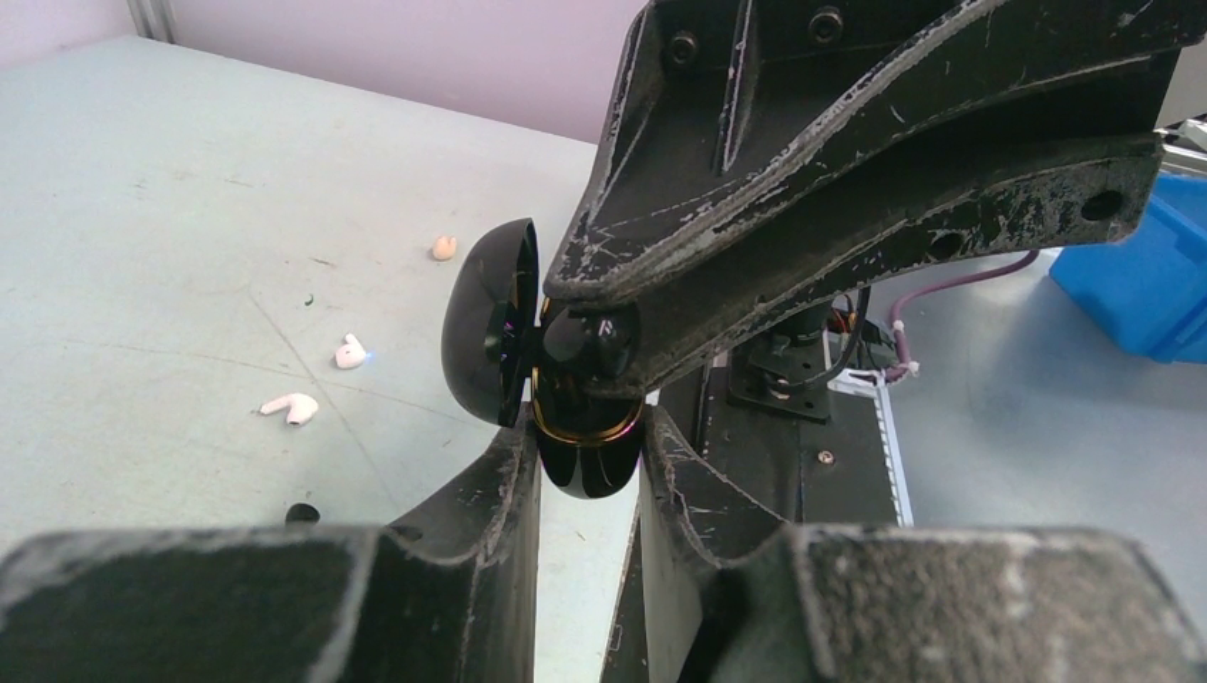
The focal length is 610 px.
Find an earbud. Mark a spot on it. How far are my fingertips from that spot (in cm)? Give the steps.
Where the fingertips would meet: pixel (597, 415), depth ≈ 14.9 cm
Earbud: pixel (303, 406), depth ≈ 34.3 cm
Forward = object depth − fingertip depth = 34.3 − 14.9 = 19.4 cm
Right of the fingertips ≈ -16.9 cm
Down from the fingertips ≈ 1.8 cm
Total distance = √(forward² + right² + down²) = √(19.4² + (-16.9)² + 1.8²) = 25.8 cm
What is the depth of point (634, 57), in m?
0.125
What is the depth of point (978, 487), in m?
0.389
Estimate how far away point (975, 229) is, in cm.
12.4
